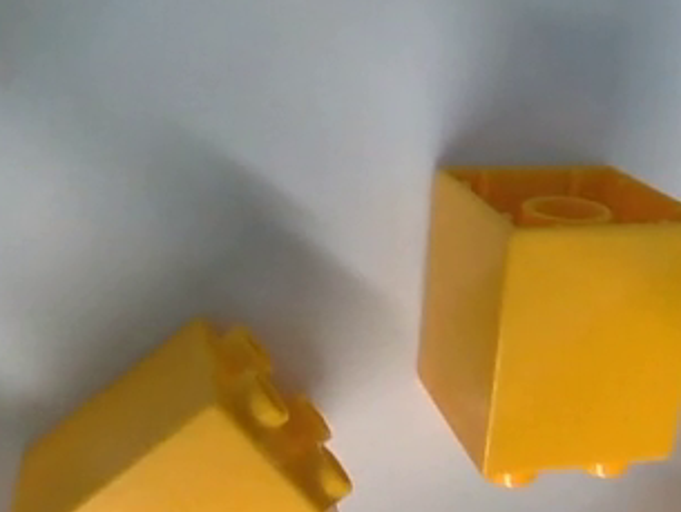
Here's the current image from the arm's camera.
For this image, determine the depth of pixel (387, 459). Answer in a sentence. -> Pixel (387, 459) lies at roughly 15.9 cm from the camera.
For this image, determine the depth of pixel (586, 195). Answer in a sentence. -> Pixel (586, 195) lies at roughly 13.8 cm from the camera.
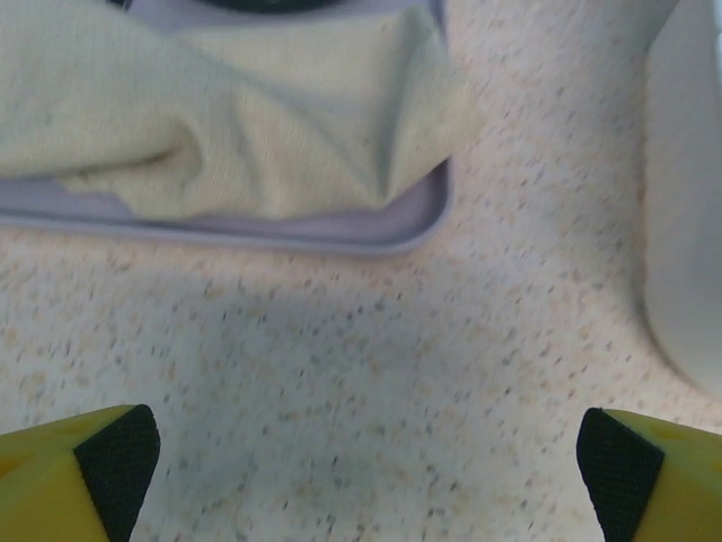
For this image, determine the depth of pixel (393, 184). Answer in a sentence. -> Pixel (393, 184) lies at roughly 17.3 cm from the camera.
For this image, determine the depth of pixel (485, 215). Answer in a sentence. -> Pixel (485, 215) lies at roughly 19.9 cm from the camera.
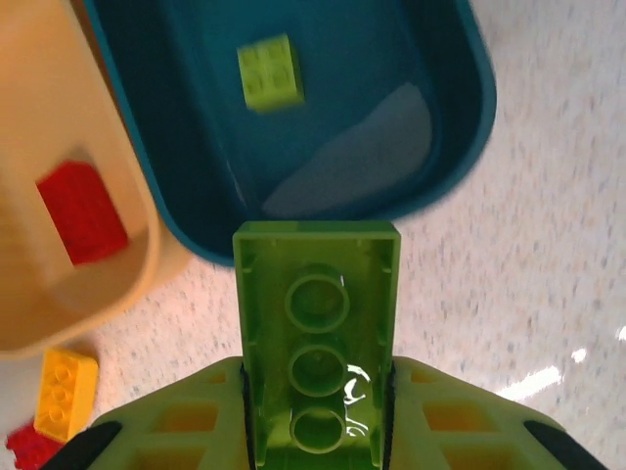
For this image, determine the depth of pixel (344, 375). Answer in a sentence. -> Pixel (344, 375) lies at roughly 8.0 cm from the camera.
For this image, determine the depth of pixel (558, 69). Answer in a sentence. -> Pixel (558, 69) lies at roughly 20.3 cm from the camera.
